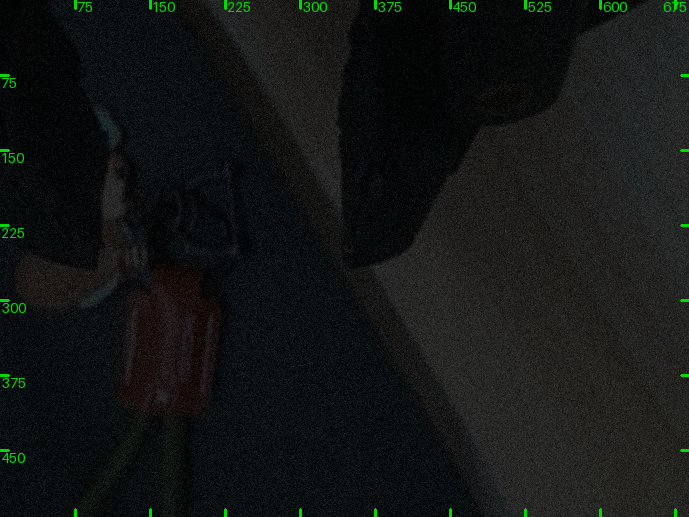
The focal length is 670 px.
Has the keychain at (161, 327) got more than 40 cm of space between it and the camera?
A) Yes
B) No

B

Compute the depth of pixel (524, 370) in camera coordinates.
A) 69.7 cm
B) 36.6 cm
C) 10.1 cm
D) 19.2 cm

D

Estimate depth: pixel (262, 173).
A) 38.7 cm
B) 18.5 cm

B

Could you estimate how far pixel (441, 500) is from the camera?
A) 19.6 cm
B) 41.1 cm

A

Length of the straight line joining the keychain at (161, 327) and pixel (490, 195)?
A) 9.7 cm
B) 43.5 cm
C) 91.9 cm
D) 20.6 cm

A

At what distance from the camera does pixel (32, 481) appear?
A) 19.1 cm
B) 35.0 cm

A

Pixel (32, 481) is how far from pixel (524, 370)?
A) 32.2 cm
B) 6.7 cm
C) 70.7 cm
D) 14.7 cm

D

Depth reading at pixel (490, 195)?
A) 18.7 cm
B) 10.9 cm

A

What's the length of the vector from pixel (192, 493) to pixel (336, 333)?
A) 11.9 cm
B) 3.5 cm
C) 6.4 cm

C

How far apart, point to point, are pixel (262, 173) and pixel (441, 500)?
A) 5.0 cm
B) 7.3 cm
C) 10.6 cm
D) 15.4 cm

C

